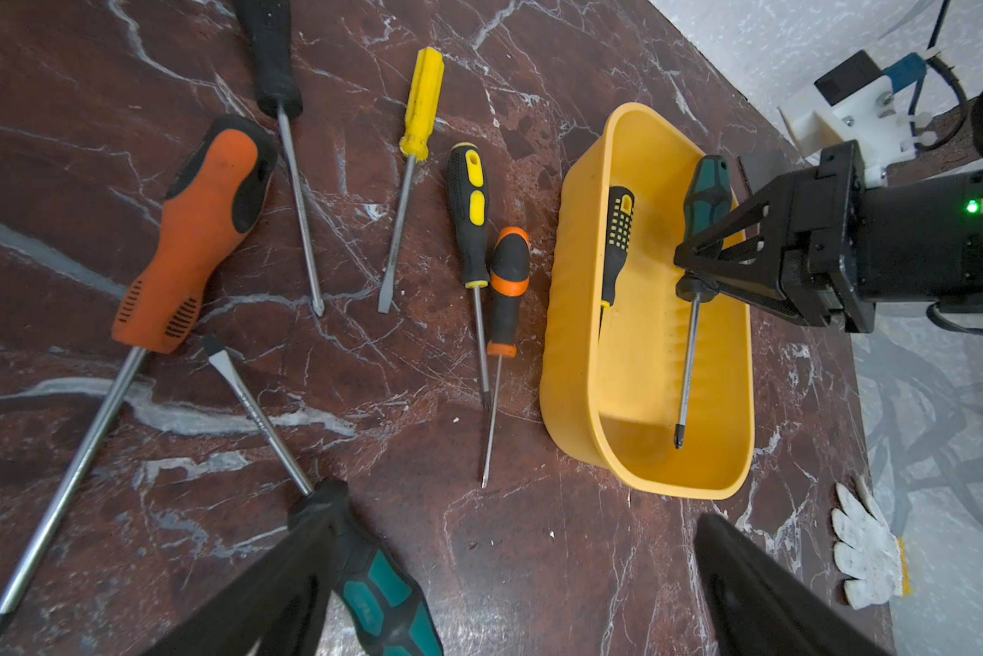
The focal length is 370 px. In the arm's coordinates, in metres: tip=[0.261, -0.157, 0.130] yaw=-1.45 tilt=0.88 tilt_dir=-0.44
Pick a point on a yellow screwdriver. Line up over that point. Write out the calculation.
Yellow screwdriver: pixel (422, 102)
Spot straight below the gripper: (388, 477)
Error right in the image ≈ 0.000 m
Error up in the image ≈ 0.204 m
Image right, in the arm's axes = (cos(yaw), sin(yaw)) = (cos(-1.45), sin(-1.45)) = (0.121, -0.993)
Image up, in the arm's axes = (-sin(yaw), cos(yaw)) = (0.993, 0.121)
Move = error right × image right + error up × image up = 0.000 × (0.121, -0.993) + 0.204 × (0.993, 0.121) = (0.203, 0.025) m
Target = tip + move = (0.261, -0.157) + (0.203, 0.025) = (0.464, -0.132) m
Length of the move = √(0.203² + 0.025²) = 0.205 m
Already lined up (within 0.02 m)? 0.205 ≥ 0.02, so no
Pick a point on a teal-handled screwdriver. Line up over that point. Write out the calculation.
Teal-handled screwdriver: pixel (706, 193)
Spot straight below the gripper: (388, 477)
Error right in the image ≈ 0.197 m
Error up in the image ≈ 0.179 m
Image right, in the arm's axes = (cos(yaw), sin(yaw)) = (cos(-1.45), sin(-1.45)) = (0.121, -0.993)
Image up, in the arm's axes = (-sin(yaw), cos(yaw)) = (0.993, 0.121)
Move = error right × image right + error up × image up = 0.197 × (0.121, -0.993) + 0.179 × (0.993, 0.121) = (0.202, -0.174) m
Target = tip + move = (0.261, -0.157) + (0.202, -0.174) = (0.463, -0.331) m
Length of the move = √(0.202² + (-0.174)²) = 0.267 m
Already lined up (within 0.02 m)? 0.267 ≥ 0.02, so no
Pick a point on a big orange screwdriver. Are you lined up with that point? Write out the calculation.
Big orange screwdriver: pixel (200, 227)
Spot straight below the gripper: (388, 477)
Error right in the image ≈ -0.090 m
Error up in the image ≈ 0.099 m
Image right, in the arm's axes = (cos(yaw), sin(yaw)) = (cos(-1.45), sin(-1.45)) = (0.121, -0.993)
Image up, in the arm's axes = (-sin(yaw), cos(yaw)) = (0.993, 0.121)
Move = error right × image right + error up × image up = -0.090 × (0.121, -0.993) + 0.099 × (0.993, 0.121) = (0.087, 0.101) m
Target = tip + move = (0.261, -0.157) + (0.087, 0.101) = (0.348, -0.056) m
Length of the move = √(0.087² + 0.101²) = 0.133 m
Lined up (within 0.02 m)? 0.133 ≥ 0.02, so no
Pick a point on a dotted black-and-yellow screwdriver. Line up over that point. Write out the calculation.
Dotted black-and-yellow screwdriver: pixel (616, 239)
Spot straight below the gripper: (388, 477)
Error right in the image ≈ 0.150 m
Error up in the image ≈ 0.152 m
Image right, in the arm's axes = (cos(yaw), sin(yaw)) = (cos(-1.45), sin(-1.45)) = (0.121, -0.993)
Image up, in the arm's axes = (-sin(yaw), cos(yaw)) = (0.993, 0.121)
Move = error right × image right + error up × image up = 0.150 × (0.121, -0.993) + 0.152 × (0.993, 0.121) = (0.169, -0.131) m
Target = tip + move = (0.261, -0.157) + (0.169, -0.131) = (0.430, -0.288) m
Length of the move = √(0.169² + (-0.131)²) = 0.214 m
Already lined up (within 0.02 m)? 0.214 ≥ 0.02, so no
